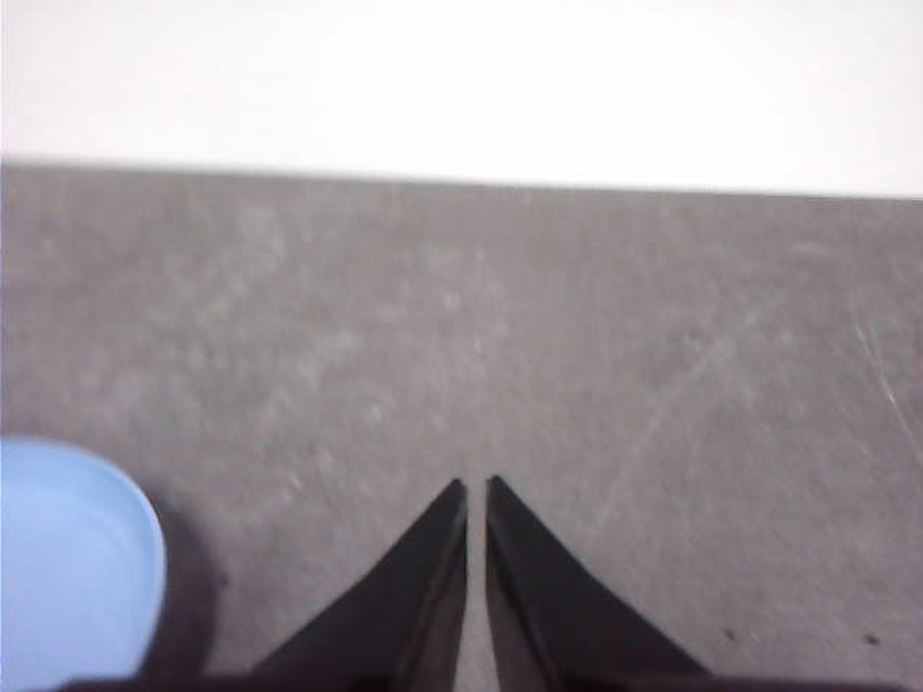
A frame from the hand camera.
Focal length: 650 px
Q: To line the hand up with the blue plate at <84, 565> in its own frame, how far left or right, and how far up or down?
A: 16.0 cm left and 10.9 cm down.
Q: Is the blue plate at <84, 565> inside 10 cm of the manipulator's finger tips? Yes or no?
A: No.
